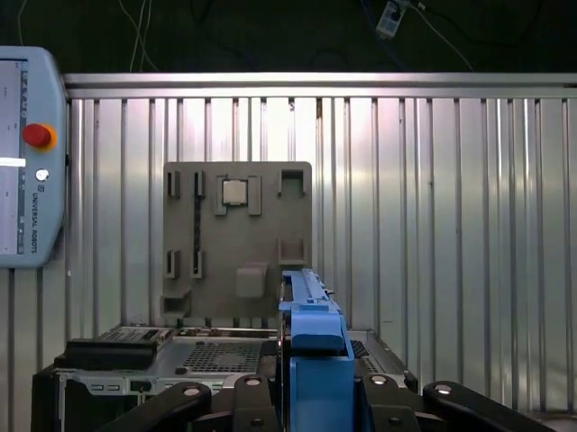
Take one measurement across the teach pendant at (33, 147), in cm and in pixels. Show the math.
Actual span ≈ 29.5 cm
Endpoints: (33, 47), (33, 267)
Span in pixels = 267 - 47 = 220 px
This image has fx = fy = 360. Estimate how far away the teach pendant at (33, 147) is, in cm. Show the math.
Distance = focal length · actual span / span in pixels = 360 · 29.5 / 220 = 48.3 cm
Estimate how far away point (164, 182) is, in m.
0.479
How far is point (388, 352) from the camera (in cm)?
41.8
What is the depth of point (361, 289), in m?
0.510
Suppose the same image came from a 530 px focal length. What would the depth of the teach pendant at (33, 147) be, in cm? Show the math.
Distance = focal length · actual span / span in pixels = 530 · 29.5 / 220 = 71.1 cm
